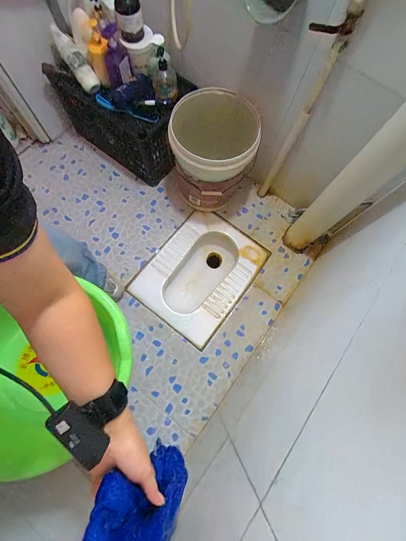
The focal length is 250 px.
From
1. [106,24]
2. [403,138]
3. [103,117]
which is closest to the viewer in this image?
[403,138]

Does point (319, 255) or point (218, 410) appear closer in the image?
point (218, 410)

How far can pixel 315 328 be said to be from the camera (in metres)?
0.98

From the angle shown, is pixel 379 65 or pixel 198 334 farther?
pixel 198 334

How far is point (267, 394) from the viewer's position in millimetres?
933

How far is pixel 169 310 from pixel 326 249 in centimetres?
69.8

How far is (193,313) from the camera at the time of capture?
104.9 centimetres

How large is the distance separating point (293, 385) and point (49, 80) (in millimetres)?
1508

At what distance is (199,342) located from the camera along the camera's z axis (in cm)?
101.2

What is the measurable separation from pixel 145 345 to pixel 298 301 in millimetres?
644

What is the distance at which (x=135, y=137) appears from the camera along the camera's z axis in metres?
1.05

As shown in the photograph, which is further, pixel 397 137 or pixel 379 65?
pixel 397 137

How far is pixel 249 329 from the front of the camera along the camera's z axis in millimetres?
1032

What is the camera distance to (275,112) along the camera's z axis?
0.78m

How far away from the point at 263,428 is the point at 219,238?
0.77 metres

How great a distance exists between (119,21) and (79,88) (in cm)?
27.6

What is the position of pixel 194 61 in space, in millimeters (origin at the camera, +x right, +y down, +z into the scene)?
(-29, -688, 828)

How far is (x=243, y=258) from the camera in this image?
1111 mm

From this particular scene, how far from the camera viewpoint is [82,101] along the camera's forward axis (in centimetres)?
101.4

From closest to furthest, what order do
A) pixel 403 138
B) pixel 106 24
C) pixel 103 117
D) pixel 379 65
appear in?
pixel 379 65 → pixel 403 138 → pixel 106 24 → pixel 103 117

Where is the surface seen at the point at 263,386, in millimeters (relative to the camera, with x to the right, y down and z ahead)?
(222, 428, 947)

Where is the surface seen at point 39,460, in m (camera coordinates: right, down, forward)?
(-0.328, 0.383, 0.512)

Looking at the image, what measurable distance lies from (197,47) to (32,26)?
649 mm
